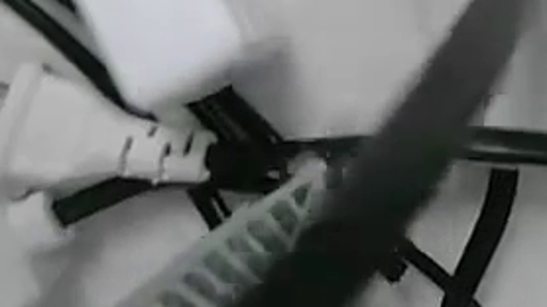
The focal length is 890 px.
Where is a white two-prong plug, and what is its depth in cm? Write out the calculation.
Position in the image: (60, 138)
Edges: (53, 196), (91, 88)
Span in the image = √((91 - 53)² + (196 - 88)²) = 114 px
Physical span ≈ 2.2 cm
Distance from the camera = focal length · physical span / span in the image = 890 · 2.2 / 114 = 17.2 cm
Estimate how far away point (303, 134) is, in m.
0.17
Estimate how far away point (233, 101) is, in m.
0.17
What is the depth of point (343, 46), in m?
0.17
